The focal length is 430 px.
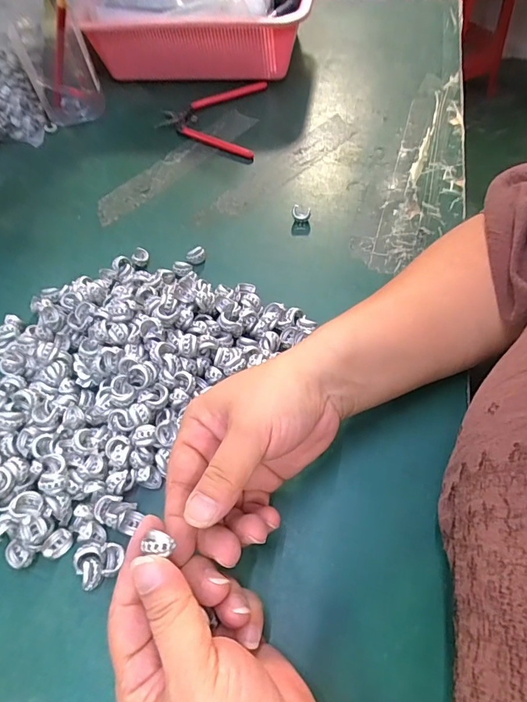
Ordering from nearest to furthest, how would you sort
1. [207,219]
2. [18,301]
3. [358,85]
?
1. [18,301]
2. [207,219]
3. [358,85]

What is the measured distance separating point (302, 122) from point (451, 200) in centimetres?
21.4

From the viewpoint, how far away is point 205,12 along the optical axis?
495 mm

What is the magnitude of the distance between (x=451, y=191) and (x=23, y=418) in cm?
43.4

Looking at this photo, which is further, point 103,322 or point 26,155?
point 26,155

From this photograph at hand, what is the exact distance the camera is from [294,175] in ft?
1.504

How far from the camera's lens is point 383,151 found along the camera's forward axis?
1.565 feet

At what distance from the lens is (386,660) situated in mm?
228

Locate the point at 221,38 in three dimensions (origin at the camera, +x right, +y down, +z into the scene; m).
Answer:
(-0.048, -0.364, 0.500)

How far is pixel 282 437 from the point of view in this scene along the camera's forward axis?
217mm

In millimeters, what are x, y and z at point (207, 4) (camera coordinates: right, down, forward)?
(-65, -400, 496)

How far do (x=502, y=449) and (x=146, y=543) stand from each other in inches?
6.64

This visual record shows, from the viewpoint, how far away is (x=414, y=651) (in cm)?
23.1

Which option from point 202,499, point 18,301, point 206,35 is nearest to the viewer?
point 202,499

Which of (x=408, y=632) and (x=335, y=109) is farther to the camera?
(x=335, y=109)

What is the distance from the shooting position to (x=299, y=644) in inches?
9.30

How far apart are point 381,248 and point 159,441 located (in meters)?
0.261

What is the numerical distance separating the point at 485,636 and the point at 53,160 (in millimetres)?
595

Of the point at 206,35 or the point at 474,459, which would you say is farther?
the point at 206,35

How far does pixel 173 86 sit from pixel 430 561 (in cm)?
61.1

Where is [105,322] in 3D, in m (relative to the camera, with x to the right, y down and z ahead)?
(-0.122, -0.022, 0.332)

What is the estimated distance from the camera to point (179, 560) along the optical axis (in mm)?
213

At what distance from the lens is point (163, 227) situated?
1.413 ft
